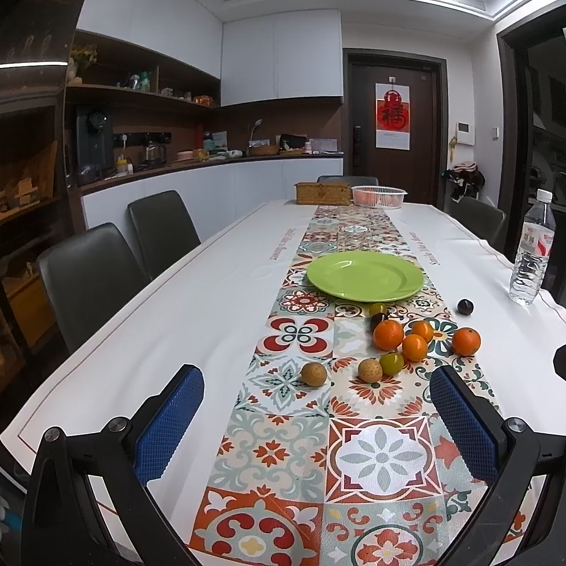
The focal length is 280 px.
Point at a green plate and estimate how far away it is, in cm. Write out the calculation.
Location: (364, 276)
Edges: (307, 276), (423, 276)
Size in the image = 423 − 307 = 116 px
Actual size ≈ 21.5 cm
Depth = focal length × actual size ÷ size in the image = 280 × 21.5 ÷ 116 = 51.9 cm
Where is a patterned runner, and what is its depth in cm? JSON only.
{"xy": [377, 454], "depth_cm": 20.9}
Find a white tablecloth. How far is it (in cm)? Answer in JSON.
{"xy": [213, 289], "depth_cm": 49.6}
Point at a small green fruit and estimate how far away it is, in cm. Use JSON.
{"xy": [392, 363], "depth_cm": 28.9}
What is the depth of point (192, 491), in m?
0.168
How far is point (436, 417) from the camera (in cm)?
23.8
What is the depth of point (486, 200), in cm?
192.0
